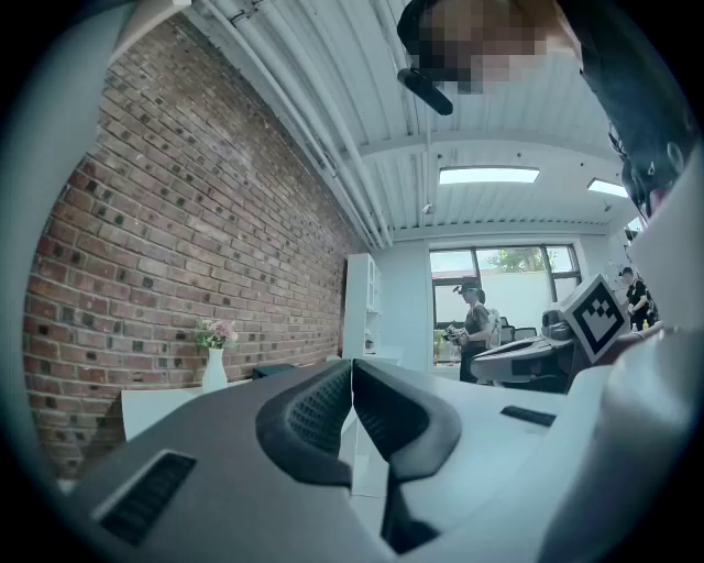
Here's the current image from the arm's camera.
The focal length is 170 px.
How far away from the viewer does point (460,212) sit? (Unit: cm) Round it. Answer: It's about 263 cm away.
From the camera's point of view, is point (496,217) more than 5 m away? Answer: No.
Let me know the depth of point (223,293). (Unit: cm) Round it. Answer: That's 73 cm.
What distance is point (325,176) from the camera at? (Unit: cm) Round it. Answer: Approximately 173 cm.
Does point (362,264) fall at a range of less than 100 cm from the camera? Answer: No.
